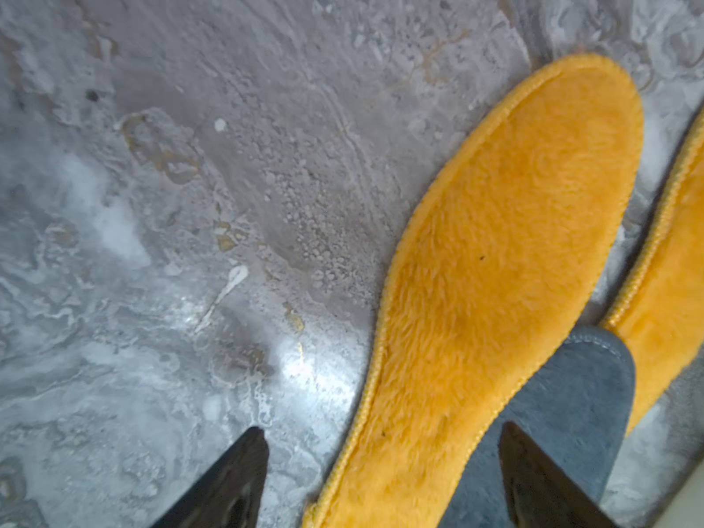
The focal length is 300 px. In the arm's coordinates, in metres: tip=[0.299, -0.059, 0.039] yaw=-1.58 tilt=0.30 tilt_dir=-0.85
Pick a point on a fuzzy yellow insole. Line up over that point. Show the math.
Fuzzy yellow insole: pixel (504, 248)
Going straight down, the gripper lands at: (371, 392)
Offset right in the image ≈ 0.050 m
Offset up in the image ≈ 0.051 m
Image right, in the arm's axes = (cos(yaw), sin(yaw)) = (cos(-1.58), sin(-1.58)) = (-0.009, -1.000)
Image up, in the arm's axes = (-sin(yaw), cos(yaw)) = (1.000, -0.009)
Move = offset right × image right + offset up × image up = 0.050 × (-0.009, -1.000) + 0.051 × (1.000, -0.009) = (0.051, -0.050) m
Goal = tip + move = (0.299, -0.059) + (0.051, -0.050) = (0.350, -0.109) m
Distance to move = √(0.051² + (-0.050)²) = 0.071 m
Already lined up (within 0.02 m)? 0.071 ≥ 0.02, so no
